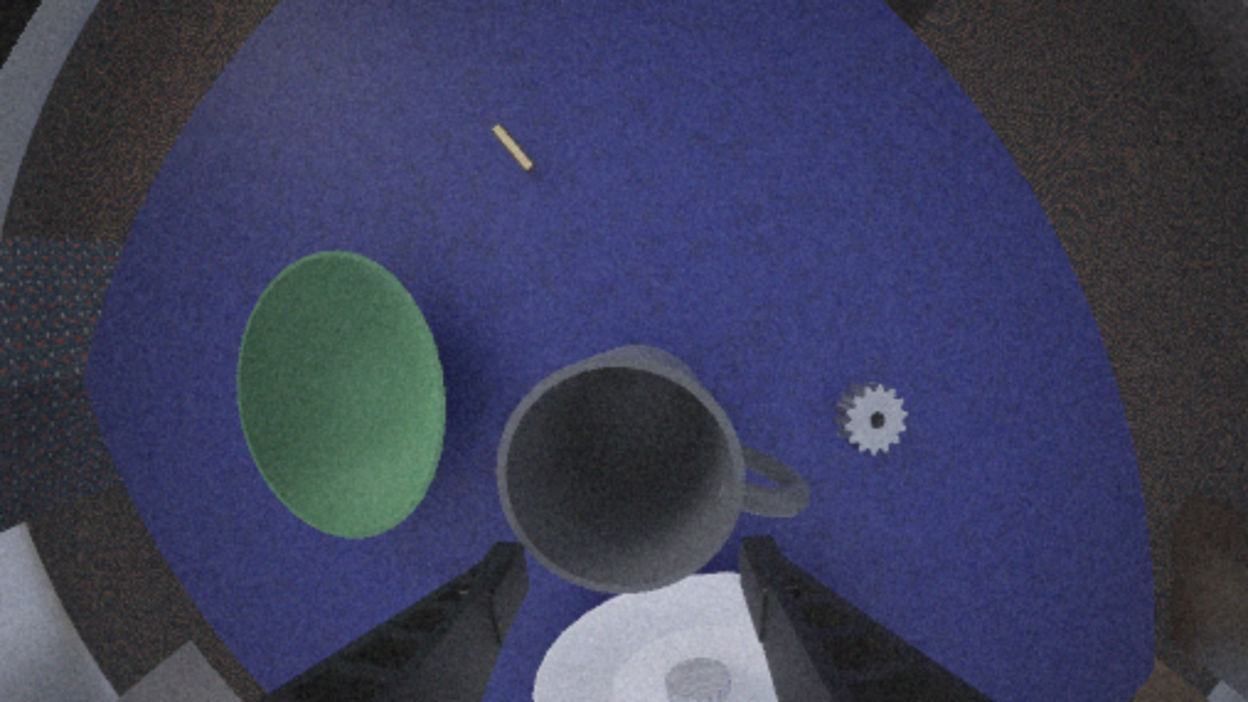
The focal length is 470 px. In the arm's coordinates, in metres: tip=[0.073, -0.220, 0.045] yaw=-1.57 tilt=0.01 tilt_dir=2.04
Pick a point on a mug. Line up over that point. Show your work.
Mug: pixel (626, 469)
Going straight down, the gripper lands at: (643, 470)
Gap right in the image: about -0.009 m
Gap up in the image: about 0.001 m
Image right, in the arm's axes = (cos(yaw), sin(yaw)) = (cos(-1.57), sin(-1.57)) = (0.001, -1.000)
Image up, in the arm's axes = (-sin(yaw), cos(yaw)) = (1.000, 0.001)
Move = gap right * image right + gap up * image up = -0.009 * (0.001, -1.000) + 0.001 * (1.000, 0.001) = (0.001, 0.009) m
Target = tip + move = (0.073, -0.220) + (0.001, 0.009) = (0.074, -0.211) m
Distance to move = sqrt(0.001^2 + 0.009^2) = 0.009 m
Lined up to begin with (within 0.02 m)? 0.009 < 0.02, so yes
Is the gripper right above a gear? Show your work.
Gear: pixel (860, 415)
Going straight down, the gripper lands at: (643, 470)
Gap right in the image: about 0.109 m
Gap up in the image: about 0.029 m
Image right, in the arm's axes = (cos(yaw), sin(yaw)) = (cos(-1.57), sin(-1.57)) = (0.001, -1.000)
Image up, in the arm's axes = (-sin(yaw), cos(yaw)) = (1.000, 0.001)
Move = gap right * image right + gap up * image up = 0.109 * (0.001, -1.000) + 0.029 * (1.000, 0.001) = (0.029, -0.109) m
Target = tip + move = (0.073, -0.220) + (0.029, -0.109) = (0.102, -0.329) m
Distance to move = sqrt(0.029^2 + (-0.109)^2) = 0.113 m
Lined up (within 0.02 m)? 0.113 >= 0.02, so no
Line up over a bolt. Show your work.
Bolt: pixel (697, 693)
Going straight down, the gripper lands at: (643, 470)
Gap right in the image: about 0.025 m
Gap up in the image: about -0.123 m
Image right, in the arm's axes = (cos(yaw), sin(yaw)) = (cos(-1.57), sin(-1.57)) = (0.001, -1.000)
Image up, in the arm's axes = (-sin(yaw), cos(yaw)) = (1.000, 0.001)
Move = gap right * image right + gap up * image up = 0.025 * (0.001, -1.000) + (-0.123) * (1.000, 0.001) = (-0.123, -0.025) m
Target = tip + move = (0.073, -0.220) + (-0.123, -0.025) = (-0.050, -0.245) m
Distance to move = sqrt((-0.123)^2 + (-0.025)^2) = 0.126 m
Lined up to begin with (within 0.02 m)? 0.126 >= 0.02, so no
